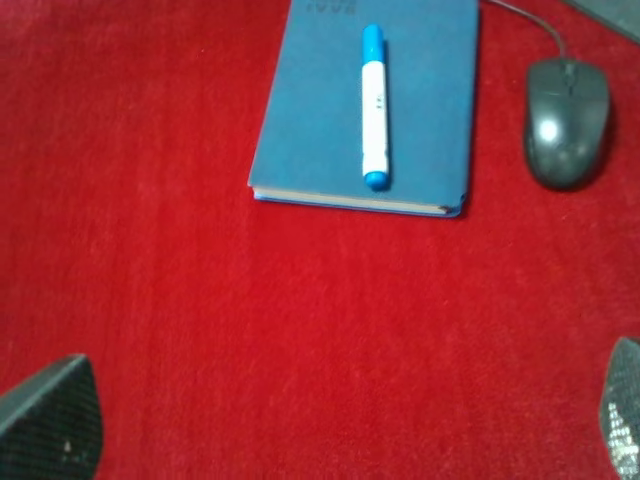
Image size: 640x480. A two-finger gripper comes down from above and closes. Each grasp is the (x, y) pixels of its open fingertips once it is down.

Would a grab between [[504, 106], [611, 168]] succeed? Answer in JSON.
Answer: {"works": true}

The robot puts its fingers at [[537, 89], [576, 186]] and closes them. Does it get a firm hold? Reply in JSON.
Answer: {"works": false, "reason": "finger_hits_object"}

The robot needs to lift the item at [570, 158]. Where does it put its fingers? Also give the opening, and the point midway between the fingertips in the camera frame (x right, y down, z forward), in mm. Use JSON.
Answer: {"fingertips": [[505, 125], [615, 130]], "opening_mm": 76, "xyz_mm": [175, -79, 447]}

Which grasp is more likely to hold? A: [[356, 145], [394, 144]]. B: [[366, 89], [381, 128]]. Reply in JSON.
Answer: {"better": "A", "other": "too_narrow"}

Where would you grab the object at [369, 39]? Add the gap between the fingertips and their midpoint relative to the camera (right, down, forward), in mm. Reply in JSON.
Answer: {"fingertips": [[348, 109], [399, 107]], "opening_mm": 38, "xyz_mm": [41, -96, 458]}

